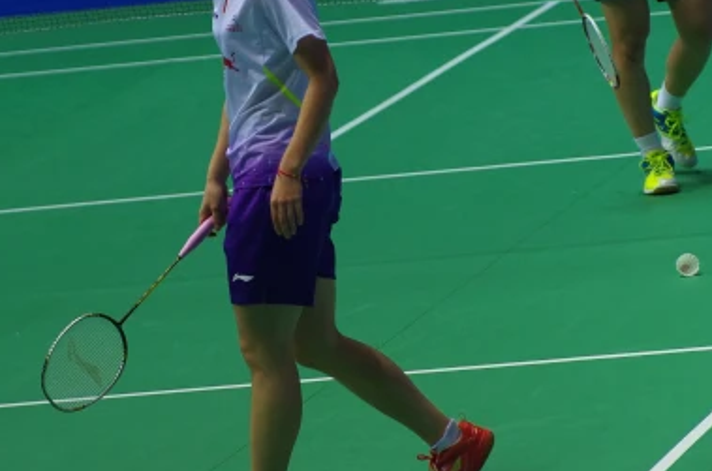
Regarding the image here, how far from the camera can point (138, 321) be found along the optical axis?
1732 cm

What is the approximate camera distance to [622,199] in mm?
19018

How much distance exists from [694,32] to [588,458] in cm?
614

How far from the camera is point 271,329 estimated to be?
11878mm

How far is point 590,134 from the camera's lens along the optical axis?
21599mm

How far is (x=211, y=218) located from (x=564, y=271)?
488 cm

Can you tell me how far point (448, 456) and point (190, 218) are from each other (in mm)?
7720

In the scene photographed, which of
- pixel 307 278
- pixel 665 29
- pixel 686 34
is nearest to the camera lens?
pixel 307 278

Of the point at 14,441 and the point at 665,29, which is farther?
the point at 665,29

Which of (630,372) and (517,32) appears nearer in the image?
(630,372)

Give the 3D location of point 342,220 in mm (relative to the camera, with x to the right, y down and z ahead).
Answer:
(-62, -71, 19555)

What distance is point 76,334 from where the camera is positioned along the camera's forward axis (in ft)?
42.1

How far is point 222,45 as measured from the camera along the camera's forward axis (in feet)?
39.5

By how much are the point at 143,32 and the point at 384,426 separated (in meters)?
16.0

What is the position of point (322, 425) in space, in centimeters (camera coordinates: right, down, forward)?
(-12, 66, 1442)

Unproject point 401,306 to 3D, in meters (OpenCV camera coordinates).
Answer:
(0.18, 0.29, 16.79)

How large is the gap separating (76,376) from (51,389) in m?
0.50

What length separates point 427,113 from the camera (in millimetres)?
23304

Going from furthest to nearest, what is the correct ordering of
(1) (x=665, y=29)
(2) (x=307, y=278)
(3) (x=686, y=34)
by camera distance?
1. (1) (x=665, y=29)
2. (3) (x=686, y=34)
3. (2) (x=307, y=278)

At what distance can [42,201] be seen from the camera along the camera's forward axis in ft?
70.9

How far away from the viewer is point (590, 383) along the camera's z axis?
14.4 meters

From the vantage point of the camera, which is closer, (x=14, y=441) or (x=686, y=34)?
(x=14, y=441)

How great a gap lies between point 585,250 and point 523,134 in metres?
4.32
